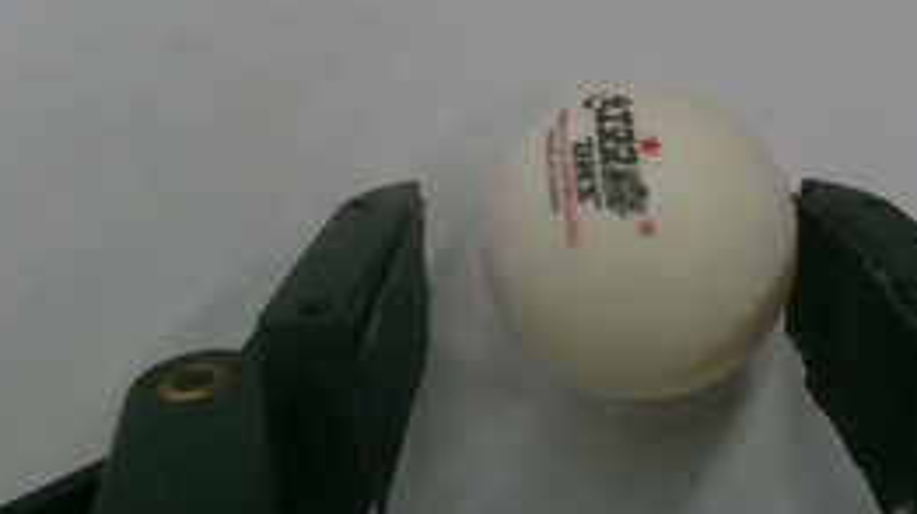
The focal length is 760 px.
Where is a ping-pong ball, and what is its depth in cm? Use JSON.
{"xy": [642, 232], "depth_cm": 8.1}
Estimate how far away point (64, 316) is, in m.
0.106
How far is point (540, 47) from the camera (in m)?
0.142
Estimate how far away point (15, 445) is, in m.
0.097
